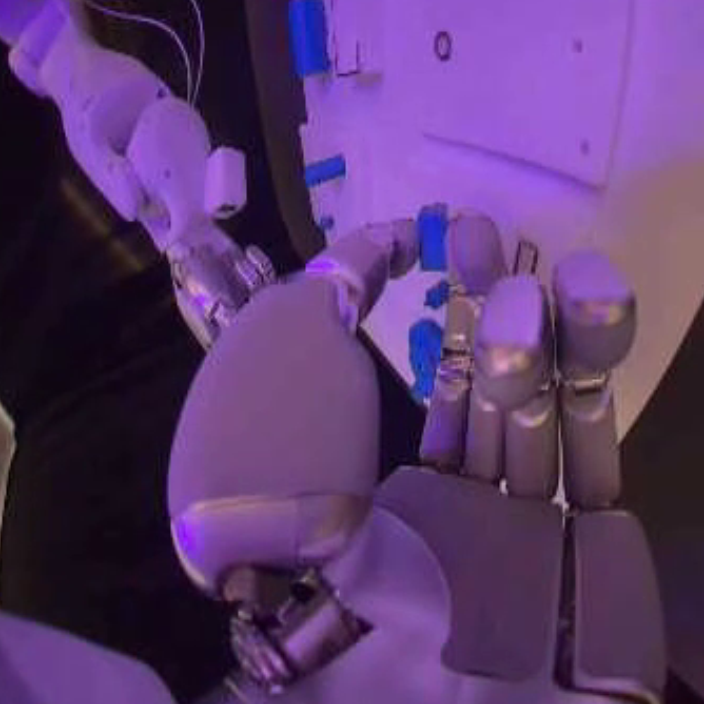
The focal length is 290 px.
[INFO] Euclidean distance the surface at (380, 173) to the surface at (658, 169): 18.3 cm
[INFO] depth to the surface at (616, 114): 5.4 cm
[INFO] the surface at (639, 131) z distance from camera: 5.0 cm
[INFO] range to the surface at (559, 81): 6.6 cm
